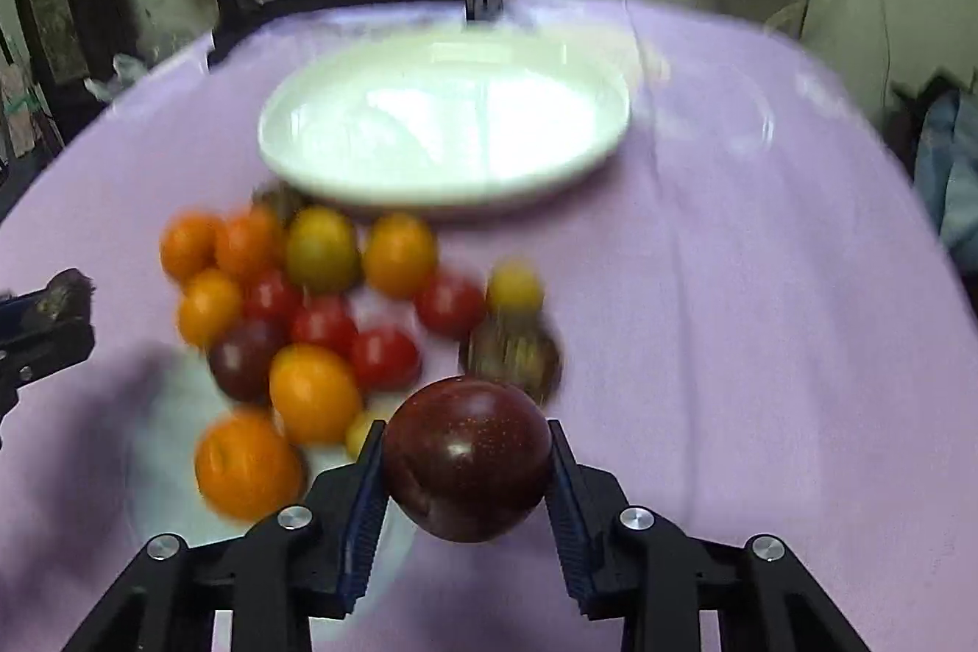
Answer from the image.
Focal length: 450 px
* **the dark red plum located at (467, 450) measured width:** 3.9 centimetres
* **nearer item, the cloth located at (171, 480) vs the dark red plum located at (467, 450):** the dark red plum
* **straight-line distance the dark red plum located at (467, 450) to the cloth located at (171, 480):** 16.3 centimetres
